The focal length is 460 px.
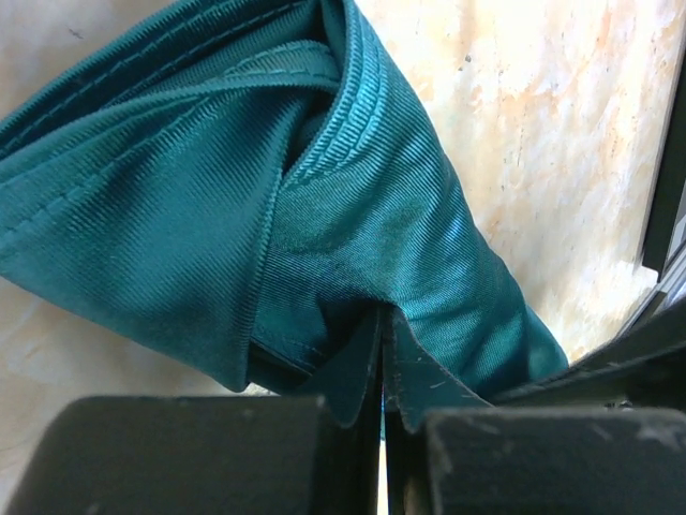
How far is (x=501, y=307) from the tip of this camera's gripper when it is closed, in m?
0.06

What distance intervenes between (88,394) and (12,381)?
0.01 m

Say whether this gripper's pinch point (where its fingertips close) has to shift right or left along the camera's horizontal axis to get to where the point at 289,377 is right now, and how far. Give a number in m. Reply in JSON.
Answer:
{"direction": "left", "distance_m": 0.027}

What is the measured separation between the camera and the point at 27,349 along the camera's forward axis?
9.0cm

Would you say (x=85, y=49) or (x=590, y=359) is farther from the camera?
(x=590, y=359)

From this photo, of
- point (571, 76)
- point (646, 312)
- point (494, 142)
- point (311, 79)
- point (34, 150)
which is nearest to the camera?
point (34, 150)

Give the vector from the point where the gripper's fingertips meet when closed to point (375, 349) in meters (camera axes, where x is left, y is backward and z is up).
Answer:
(0.005, 0.044, -0.001)

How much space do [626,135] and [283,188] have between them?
0.876 feet

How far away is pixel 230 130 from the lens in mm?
93

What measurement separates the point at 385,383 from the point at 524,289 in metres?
0.18

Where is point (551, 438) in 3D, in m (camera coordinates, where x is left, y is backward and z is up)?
(-0.014, -0.030, -0.012)

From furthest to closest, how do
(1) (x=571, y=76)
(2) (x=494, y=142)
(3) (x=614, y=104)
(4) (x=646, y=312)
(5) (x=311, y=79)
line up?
(4) (x=646, y=312)
(3) (x=614, y=104)
(1) (x=571, y=76)
(2) (x=494, y=142)
(5) (x=311, y=79)

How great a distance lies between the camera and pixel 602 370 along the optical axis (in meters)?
0.18

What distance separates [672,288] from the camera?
56.2 centimetres

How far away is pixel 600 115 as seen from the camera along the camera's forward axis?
0.783 feet

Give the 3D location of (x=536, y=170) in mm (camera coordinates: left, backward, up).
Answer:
(-90, -207, 40)

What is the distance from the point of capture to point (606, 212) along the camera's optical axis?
11.56 inches

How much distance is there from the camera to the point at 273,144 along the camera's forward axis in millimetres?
97

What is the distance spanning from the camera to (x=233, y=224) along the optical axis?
0.318 ft

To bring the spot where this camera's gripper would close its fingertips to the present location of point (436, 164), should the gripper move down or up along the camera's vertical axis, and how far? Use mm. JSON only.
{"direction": "up", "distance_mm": 46}

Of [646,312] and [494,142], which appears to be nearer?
[494,142]

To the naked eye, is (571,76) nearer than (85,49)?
No

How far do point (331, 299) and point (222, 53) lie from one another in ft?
0.22

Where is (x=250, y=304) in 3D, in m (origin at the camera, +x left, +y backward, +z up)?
(0.020, -0.102, -0.010)

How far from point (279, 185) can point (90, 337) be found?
49mm

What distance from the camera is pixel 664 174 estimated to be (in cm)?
34.7

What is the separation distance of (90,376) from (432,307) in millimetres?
99
